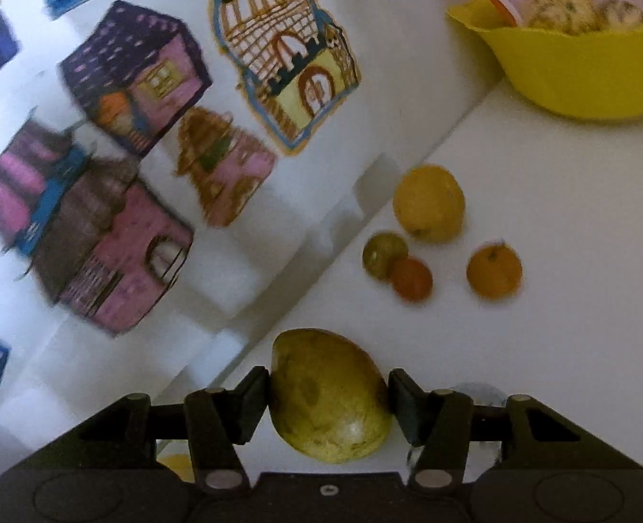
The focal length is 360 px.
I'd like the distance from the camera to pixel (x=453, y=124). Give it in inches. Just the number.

11.1

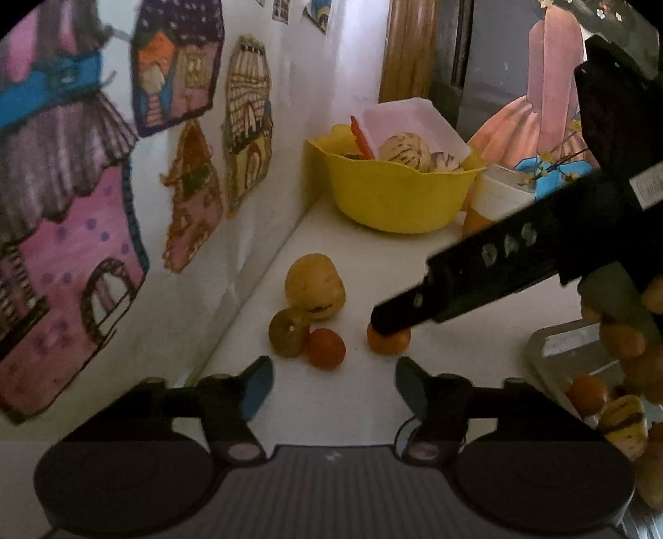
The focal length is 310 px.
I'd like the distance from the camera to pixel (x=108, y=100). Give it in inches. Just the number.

2.1

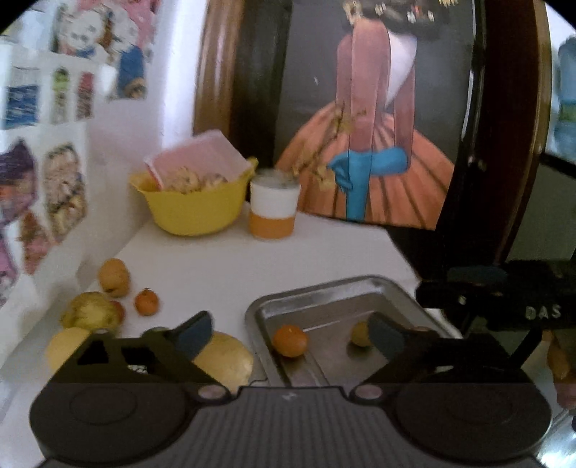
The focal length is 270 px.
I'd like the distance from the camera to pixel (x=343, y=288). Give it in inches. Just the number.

13.1

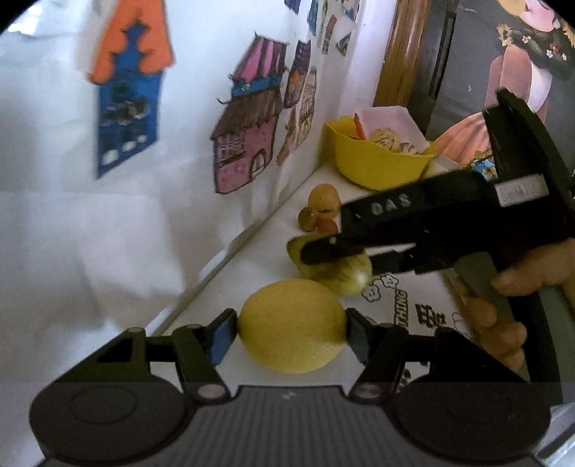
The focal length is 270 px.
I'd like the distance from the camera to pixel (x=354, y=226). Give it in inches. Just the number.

5.6

